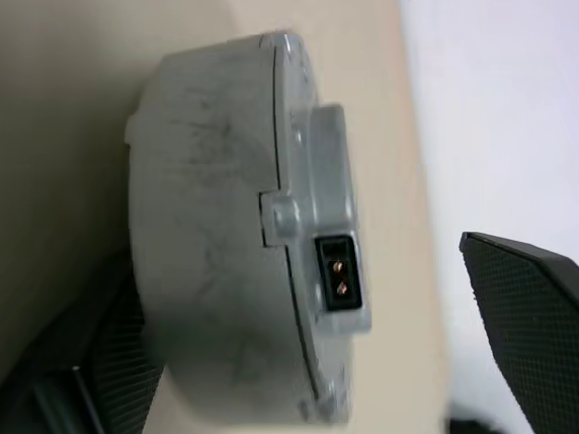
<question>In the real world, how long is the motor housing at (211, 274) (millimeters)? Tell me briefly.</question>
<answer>The estimate for the length of the motor housing at (211, 274) is 74 millimeters.</answer>
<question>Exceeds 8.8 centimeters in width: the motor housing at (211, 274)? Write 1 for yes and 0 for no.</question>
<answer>0</answer>
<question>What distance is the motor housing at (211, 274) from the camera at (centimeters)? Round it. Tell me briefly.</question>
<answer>The motor housing at (211, 274) has a depth from the camera of 6 centimeters.</answer>
